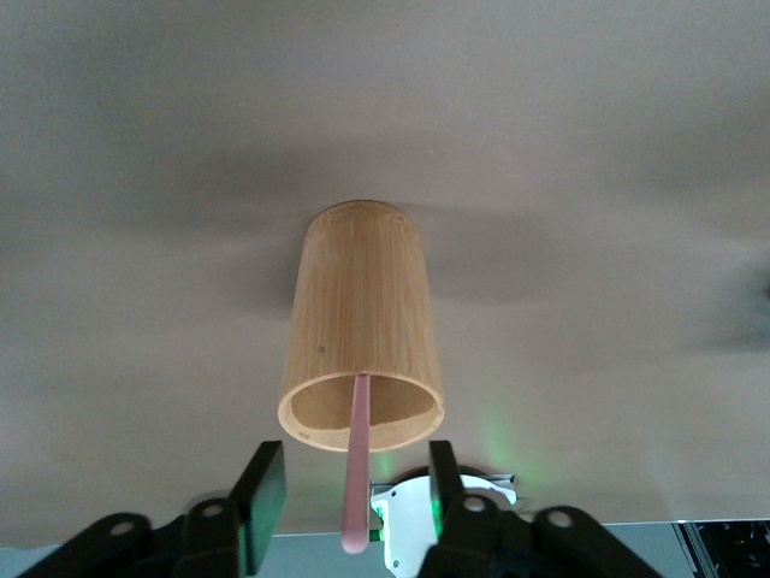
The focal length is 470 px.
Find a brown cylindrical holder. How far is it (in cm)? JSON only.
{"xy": [361, 330], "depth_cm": 22.4}
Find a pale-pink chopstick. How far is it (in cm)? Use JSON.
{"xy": [355, 465], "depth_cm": 15.0}
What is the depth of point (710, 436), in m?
0.524
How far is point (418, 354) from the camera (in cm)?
22.8
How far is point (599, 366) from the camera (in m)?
0.421
